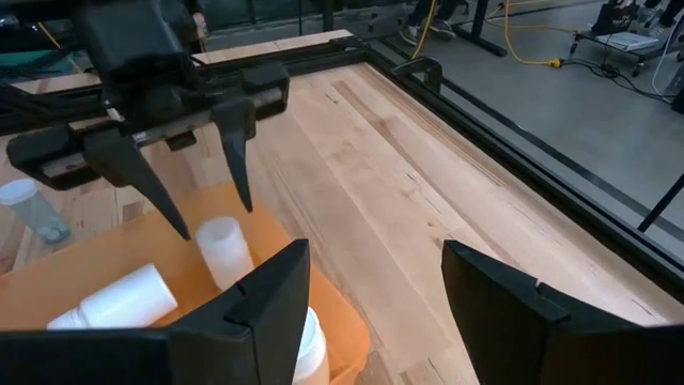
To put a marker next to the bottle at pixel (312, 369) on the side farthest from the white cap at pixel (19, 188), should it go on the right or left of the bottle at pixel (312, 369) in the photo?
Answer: Right
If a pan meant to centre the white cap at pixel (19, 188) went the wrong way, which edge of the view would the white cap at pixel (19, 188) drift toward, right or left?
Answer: Left
